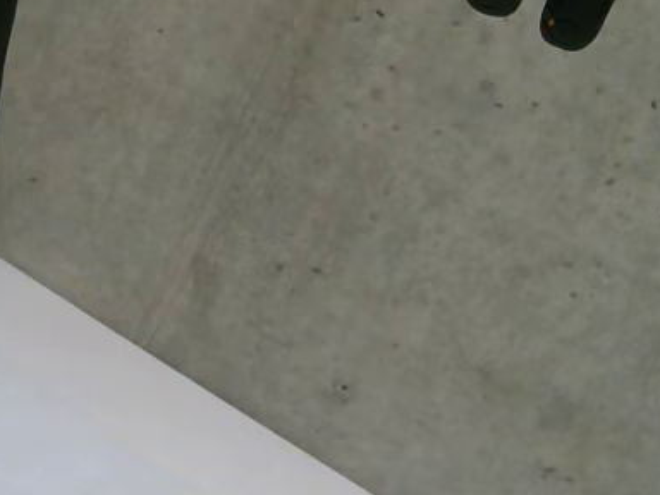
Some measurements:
<question>How far is the surface at (470, 260) from where the picture was taken? Use meters. Number only.</question>
<answer>0.655</answer>
<question>how far apart the surface at (198, 284) and the surface at (470, 260)
Use meters. Number only.</question>
<answer>0.281</answer>
<question>Find the distance between the surface at (456, 205) and the surface at (61, 298). Use meters. Number only.</question>
<answer>0.446</answer>
<question>What distance separates the surface at (229, 435) from the surface at (403, 413)? Use meters. Number only.</question>
<answer>0.169</answer>
